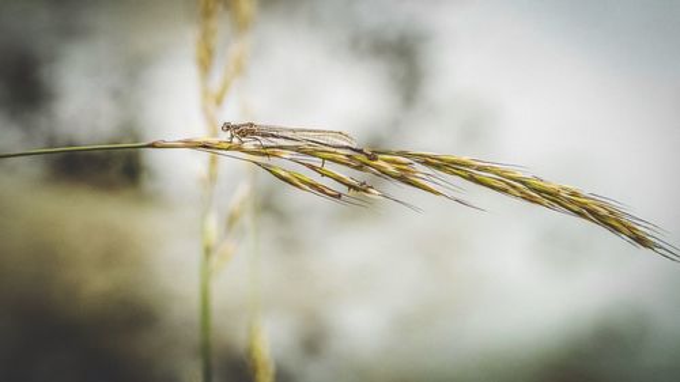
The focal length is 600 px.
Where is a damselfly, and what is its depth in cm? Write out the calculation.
Position in the image: (294, 136)
Endpoints: (222, 128), (376, 155)
Size in the image = sqrt((376 - 222)^2 + (155 - 128)^2) = 156 px
Physical size ≈ 3.4 cm
Depth = focal length * physical size / size in the image = 600 * 3.4 / 156 = 13.1 cm
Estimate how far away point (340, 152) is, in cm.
11.1
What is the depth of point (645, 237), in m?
0.11
